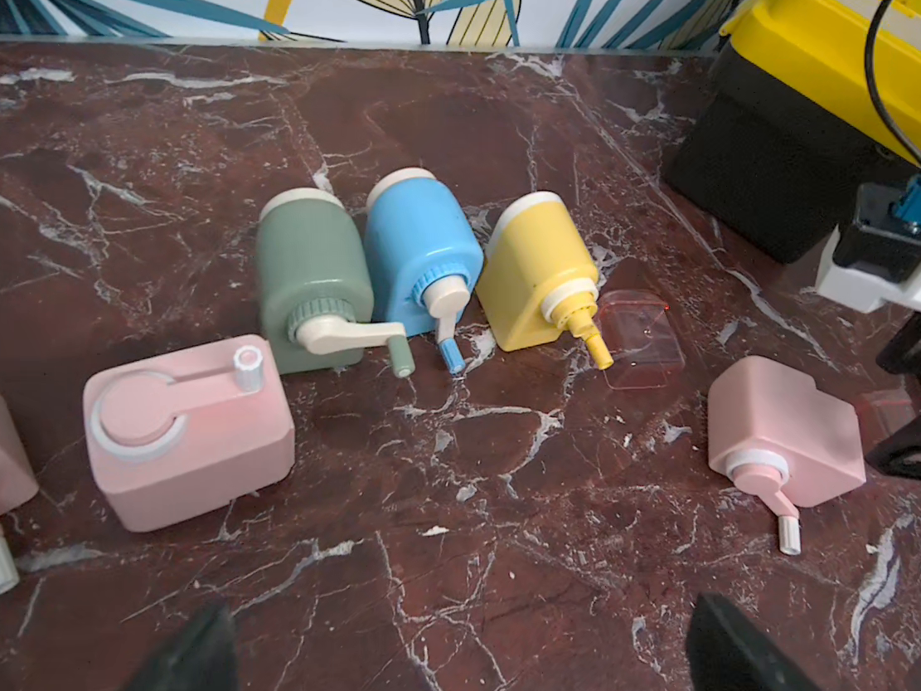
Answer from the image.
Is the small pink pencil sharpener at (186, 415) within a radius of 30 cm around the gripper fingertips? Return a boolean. True
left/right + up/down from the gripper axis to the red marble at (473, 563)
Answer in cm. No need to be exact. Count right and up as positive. 1, -17
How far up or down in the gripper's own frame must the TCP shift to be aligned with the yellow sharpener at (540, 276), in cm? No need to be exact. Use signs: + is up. -5
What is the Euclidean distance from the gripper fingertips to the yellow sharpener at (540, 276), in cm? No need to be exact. 25
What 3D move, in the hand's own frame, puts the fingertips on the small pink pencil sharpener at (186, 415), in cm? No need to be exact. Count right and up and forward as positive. -12, -6, 13
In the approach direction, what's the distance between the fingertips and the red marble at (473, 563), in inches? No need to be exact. 6
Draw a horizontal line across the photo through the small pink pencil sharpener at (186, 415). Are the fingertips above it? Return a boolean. False
